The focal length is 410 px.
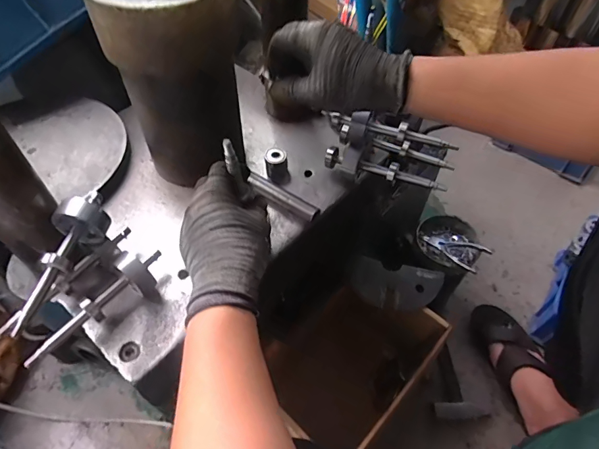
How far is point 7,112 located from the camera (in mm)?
638

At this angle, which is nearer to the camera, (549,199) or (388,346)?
(388,346)

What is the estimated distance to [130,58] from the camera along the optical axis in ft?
1.318

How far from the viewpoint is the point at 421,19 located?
1.578 meters

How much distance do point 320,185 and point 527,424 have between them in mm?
622

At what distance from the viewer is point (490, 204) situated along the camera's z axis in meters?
1.213

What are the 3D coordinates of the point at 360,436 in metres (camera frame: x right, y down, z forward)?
(0.116, 0.405, 0.784)

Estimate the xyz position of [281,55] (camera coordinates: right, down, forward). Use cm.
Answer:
(-1.8, -16.7, 40.6)

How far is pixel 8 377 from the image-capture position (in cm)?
81.7

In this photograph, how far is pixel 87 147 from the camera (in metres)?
0.587

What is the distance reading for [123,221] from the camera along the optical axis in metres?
0.537

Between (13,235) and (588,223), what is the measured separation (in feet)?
3.575

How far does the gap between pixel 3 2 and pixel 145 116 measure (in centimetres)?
29.6

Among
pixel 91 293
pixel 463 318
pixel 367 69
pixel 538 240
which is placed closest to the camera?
pixel 367 69

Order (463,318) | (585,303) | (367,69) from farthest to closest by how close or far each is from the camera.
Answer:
(463,318)
(585,303)
(367,69)

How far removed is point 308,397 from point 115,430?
1.242ft

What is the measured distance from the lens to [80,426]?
0.801 metres

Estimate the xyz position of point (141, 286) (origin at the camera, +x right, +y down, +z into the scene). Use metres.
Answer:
(-0.170, 0.067, 0.440)

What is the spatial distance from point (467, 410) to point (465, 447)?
0.066 m

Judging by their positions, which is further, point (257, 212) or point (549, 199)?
point (549, 199)

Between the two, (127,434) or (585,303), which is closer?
(585,303)

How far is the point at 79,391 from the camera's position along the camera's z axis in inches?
32.93

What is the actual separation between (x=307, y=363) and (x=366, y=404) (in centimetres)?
13.9
